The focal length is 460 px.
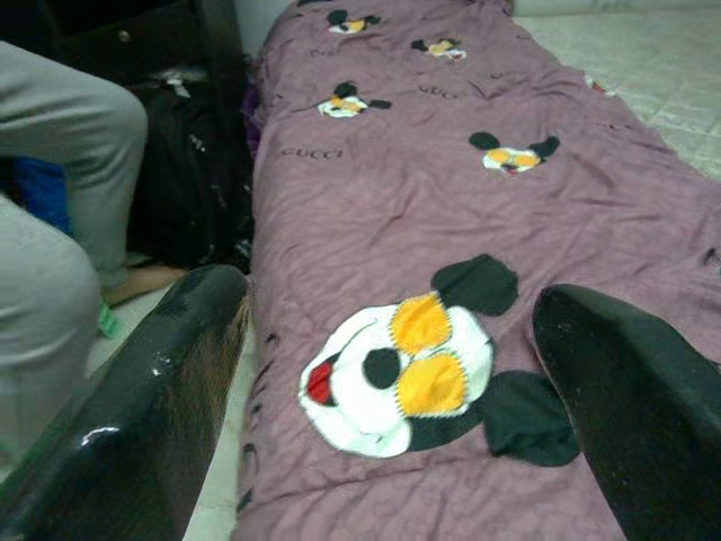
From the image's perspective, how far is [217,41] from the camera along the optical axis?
1.052m

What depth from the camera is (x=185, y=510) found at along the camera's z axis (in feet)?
0.238

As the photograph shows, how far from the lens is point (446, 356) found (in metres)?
0.432

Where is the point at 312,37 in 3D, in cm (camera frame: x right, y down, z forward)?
(-11.5, -55.2, 108.5)

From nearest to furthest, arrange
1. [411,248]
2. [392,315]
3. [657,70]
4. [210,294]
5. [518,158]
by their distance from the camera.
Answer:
[210,294] < [392,315] < [411,248] < [518,158] < [657,70]

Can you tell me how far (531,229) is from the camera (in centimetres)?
58.2

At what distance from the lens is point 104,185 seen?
856 mm

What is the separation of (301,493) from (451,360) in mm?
173

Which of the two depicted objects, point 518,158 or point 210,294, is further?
point 518,158

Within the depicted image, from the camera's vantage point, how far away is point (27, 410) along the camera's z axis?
0.586m

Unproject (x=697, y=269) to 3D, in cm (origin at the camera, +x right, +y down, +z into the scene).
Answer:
(36.5, 0.0, 49.2)

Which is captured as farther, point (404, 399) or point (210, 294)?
point (404, 399)

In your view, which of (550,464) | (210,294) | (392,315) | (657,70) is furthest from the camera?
(657,70)

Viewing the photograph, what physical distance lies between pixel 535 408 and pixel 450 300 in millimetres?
145

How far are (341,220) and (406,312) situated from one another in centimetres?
19.1

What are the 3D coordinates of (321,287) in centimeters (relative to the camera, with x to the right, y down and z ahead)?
(-4.5, 2.1, 52.7)

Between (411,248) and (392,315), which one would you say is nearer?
(392,315)

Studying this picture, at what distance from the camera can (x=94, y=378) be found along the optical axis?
2.43 inches

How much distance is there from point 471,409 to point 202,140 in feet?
2.951

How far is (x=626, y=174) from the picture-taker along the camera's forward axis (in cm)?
66.1

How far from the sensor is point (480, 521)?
317 mm

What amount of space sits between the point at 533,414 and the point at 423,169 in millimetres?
420

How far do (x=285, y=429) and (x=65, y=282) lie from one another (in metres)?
0.323
